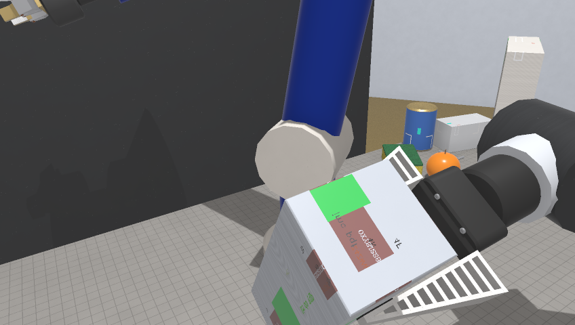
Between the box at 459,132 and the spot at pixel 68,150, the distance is 38 inches.
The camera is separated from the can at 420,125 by 39 inches.
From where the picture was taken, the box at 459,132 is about 39 inches away.
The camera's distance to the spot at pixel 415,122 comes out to 39 inches.
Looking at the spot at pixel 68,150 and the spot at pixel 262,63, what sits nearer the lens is the spot at pixel 68,150.
